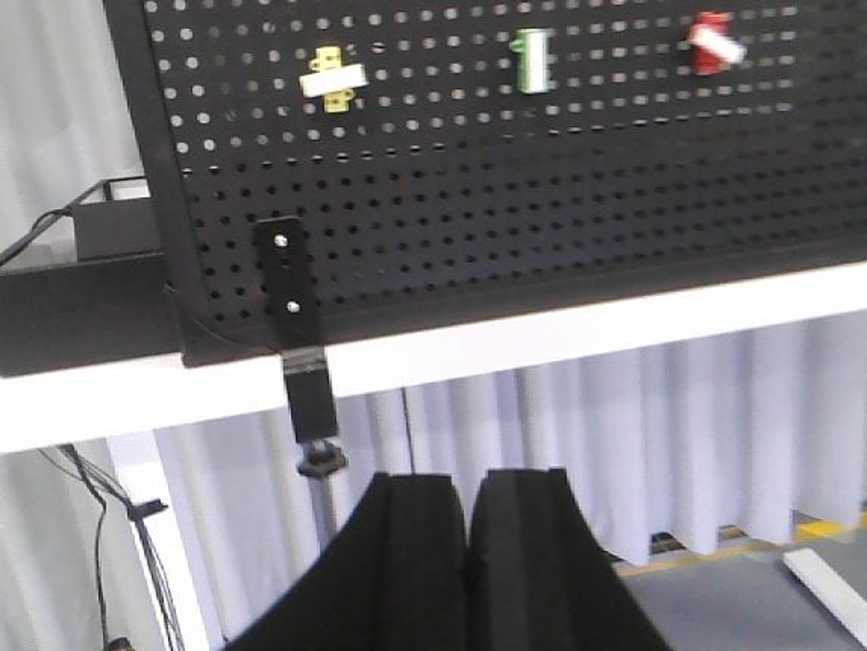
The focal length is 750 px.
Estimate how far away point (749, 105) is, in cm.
53.0
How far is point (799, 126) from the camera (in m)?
0.545
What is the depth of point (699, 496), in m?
1.481
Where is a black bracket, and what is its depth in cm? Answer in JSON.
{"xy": [281, 235], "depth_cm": 48.7}
